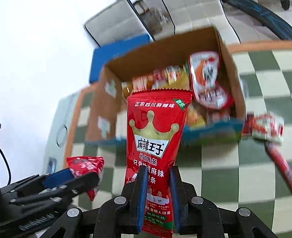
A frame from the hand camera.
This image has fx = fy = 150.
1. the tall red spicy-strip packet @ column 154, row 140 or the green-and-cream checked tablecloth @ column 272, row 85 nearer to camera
The tall red spicy-strip packet.
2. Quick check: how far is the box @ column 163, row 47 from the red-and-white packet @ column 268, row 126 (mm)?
About 315 millimeters.
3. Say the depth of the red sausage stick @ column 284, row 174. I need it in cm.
About 19.8 centimeters.
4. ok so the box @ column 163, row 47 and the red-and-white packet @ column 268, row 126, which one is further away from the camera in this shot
The box.
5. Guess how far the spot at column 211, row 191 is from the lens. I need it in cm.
About 26.0 centimeters.
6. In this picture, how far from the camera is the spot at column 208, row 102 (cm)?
About 29.9 centimeters.
